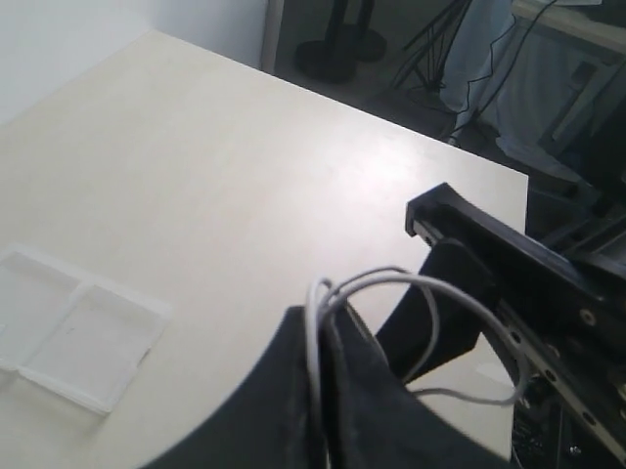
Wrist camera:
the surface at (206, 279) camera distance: 539 millimetres.
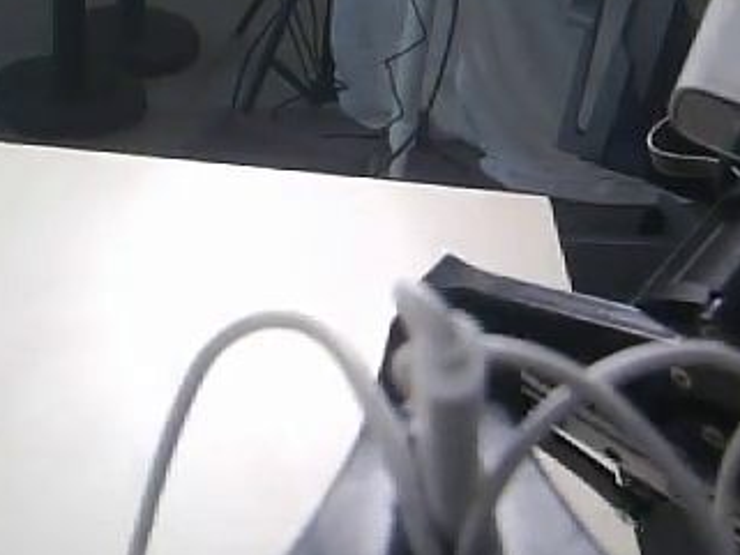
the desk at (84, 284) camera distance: 752 millimetres.
